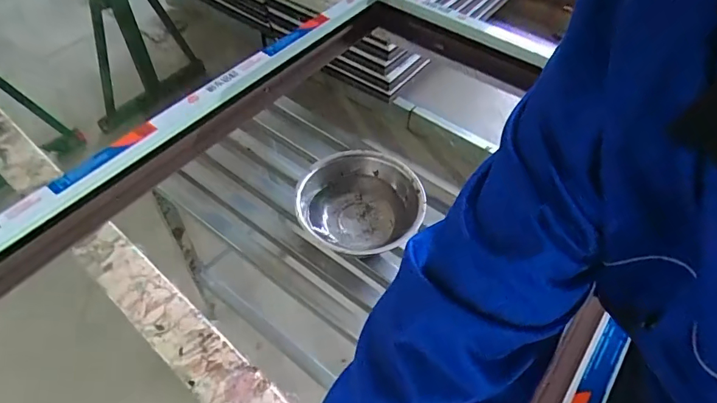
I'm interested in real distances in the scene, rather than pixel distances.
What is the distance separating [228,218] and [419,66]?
136.8 centimetres

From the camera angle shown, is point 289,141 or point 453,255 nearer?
point 453,255

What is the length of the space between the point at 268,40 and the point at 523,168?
202.1 cm

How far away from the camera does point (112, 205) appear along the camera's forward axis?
26.66 inches

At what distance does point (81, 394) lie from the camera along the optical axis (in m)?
1.237

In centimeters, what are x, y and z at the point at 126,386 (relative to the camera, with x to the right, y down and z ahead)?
(-66.0, 52.7, 128.8)

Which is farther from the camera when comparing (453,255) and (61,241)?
(61,241)

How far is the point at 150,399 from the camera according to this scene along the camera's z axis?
129.7 cm

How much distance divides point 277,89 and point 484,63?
1.603 feet

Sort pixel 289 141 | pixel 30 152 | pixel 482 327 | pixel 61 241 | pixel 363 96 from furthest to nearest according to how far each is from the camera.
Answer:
pixel 363 96 → pixel 289 141 → pixel 30 152 → pixel 61 241 → pixel 482 327

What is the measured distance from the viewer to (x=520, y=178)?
28.1 cm

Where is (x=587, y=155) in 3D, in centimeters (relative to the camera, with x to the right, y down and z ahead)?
(11.9, -2.4, 23.4)

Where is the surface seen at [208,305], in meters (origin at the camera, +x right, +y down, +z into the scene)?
(-0.430, 0.297, 1.293)

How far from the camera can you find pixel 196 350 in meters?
0.520

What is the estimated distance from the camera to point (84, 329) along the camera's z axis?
4.193 feet

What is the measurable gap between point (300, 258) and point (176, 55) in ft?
6.726

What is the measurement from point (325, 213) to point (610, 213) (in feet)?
1.767

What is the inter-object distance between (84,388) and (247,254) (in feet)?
2.922

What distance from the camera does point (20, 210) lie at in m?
0.560

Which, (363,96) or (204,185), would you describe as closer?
(204,185)

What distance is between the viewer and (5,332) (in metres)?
1.171

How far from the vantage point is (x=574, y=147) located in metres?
0.240

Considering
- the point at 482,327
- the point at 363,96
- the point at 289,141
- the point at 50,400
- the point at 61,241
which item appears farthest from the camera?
the point at 363,96
